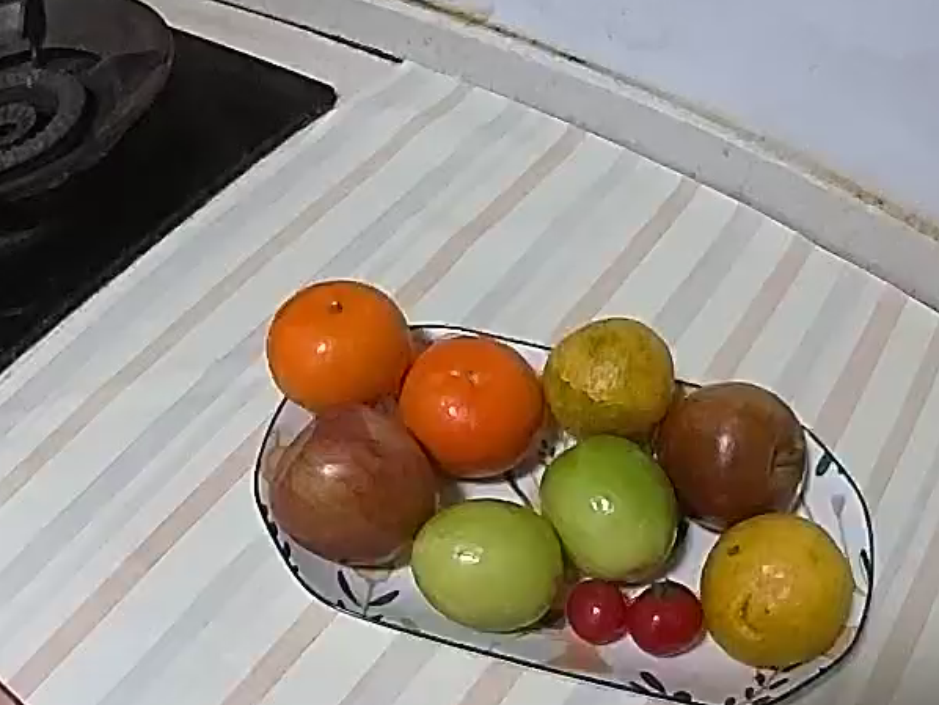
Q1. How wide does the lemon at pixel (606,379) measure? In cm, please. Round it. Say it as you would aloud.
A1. six centimetres

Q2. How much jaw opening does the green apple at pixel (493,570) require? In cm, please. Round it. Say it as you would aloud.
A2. six centimetres

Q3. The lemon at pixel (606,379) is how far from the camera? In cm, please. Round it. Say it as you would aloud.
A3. thirty-nine centimetres

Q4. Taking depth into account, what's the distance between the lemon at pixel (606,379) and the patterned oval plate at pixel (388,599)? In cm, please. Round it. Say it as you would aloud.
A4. thirteen centimetres

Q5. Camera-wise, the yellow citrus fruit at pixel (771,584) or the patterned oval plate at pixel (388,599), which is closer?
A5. the yellow citrus fruit

